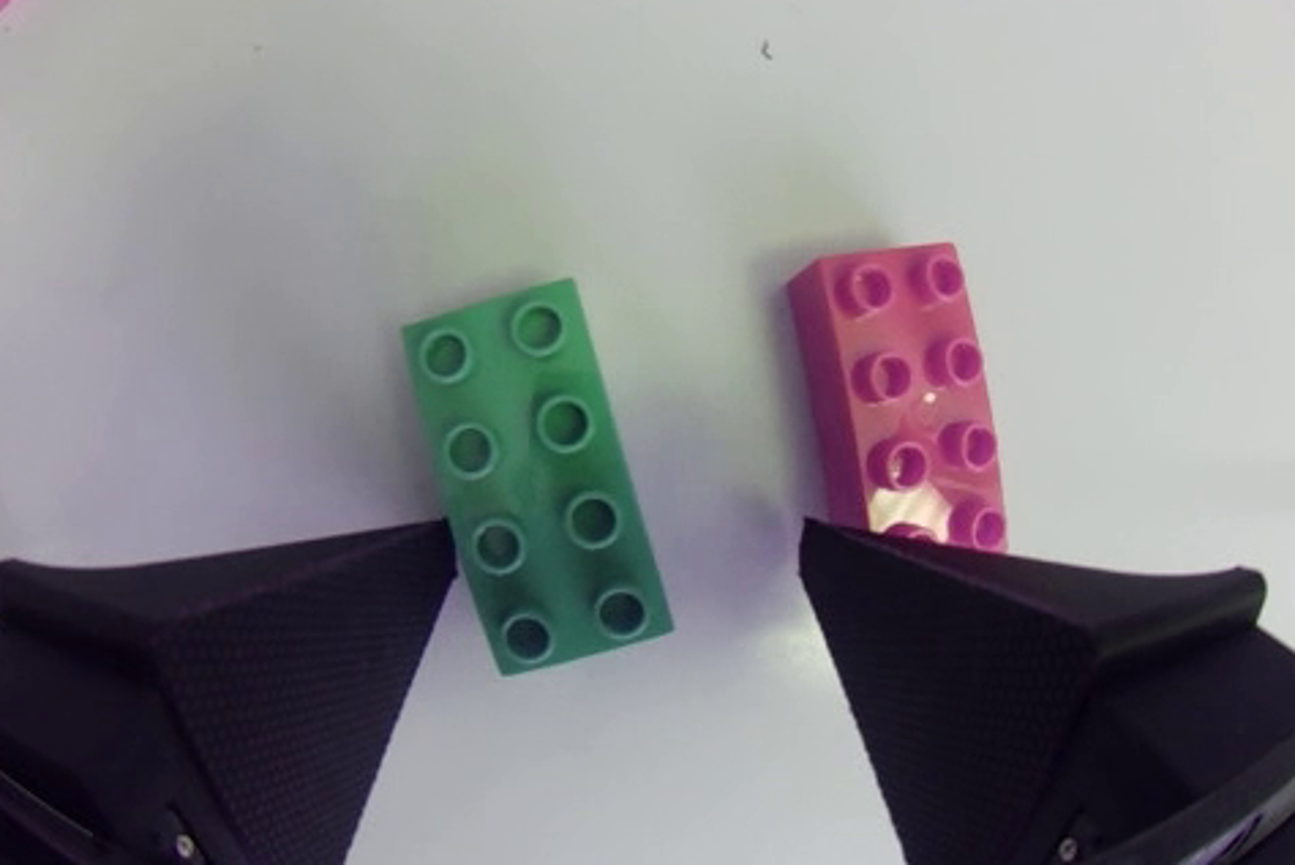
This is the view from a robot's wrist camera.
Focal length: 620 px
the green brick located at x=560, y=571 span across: 0.030 m
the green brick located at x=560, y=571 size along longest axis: 0.063 m
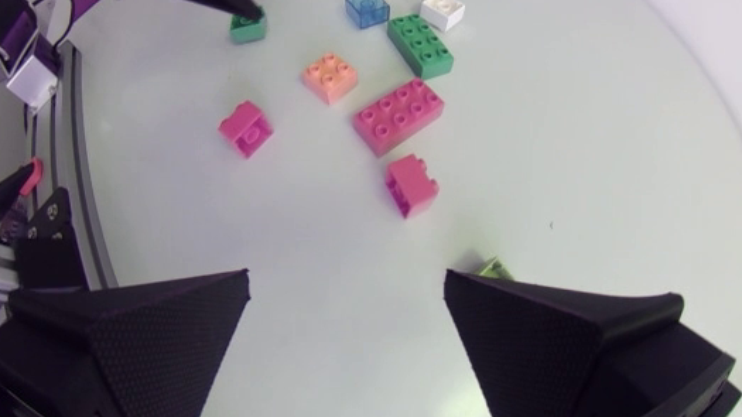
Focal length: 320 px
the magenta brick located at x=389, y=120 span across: 0.035 m
